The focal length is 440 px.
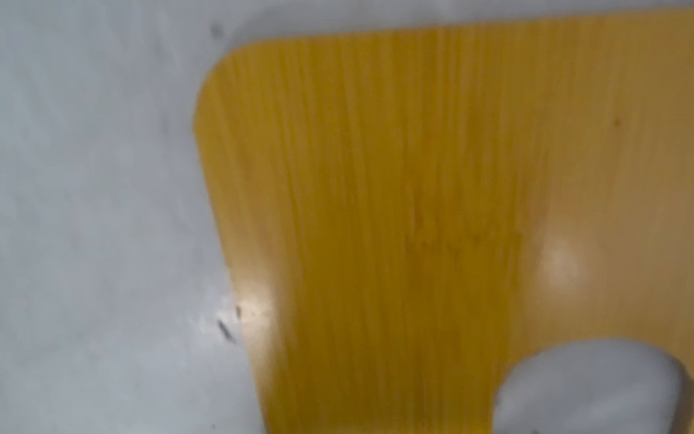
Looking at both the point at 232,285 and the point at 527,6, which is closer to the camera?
the point at 527,6

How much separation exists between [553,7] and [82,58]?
0.216 feet

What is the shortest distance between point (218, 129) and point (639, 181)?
63 mm

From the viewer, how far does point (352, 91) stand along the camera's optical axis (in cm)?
6.1

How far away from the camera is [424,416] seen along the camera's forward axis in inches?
3.26

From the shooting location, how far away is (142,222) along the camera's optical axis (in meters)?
0.076

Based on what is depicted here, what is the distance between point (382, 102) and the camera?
61 millimetres

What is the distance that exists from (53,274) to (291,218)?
46 mm

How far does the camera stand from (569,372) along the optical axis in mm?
77

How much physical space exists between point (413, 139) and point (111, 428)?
8.7cm

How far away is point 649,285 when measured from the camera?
0.068 metres

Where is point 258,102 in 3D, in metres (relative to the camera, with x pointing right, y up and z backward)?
(-0.012, 0.015, -0.063)

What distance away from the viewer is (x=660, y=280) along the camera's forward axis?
0.068 m

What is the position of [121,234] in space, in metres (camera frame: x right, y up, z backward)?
(-0.038, -0.003, -0.078)

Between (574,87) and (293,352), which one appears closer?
(574,87)

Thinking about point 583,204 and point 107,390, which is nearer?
point 583,204

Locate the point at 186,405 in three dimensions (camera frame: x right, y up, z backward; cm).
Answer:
(-3.3, -3.7, -9.2)

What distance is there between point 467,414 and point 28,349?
87 mm

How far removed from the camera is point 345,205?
0.068 m

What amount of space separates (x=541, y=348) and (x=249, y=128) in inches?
2.38

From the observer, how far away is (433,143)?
0.206 feet
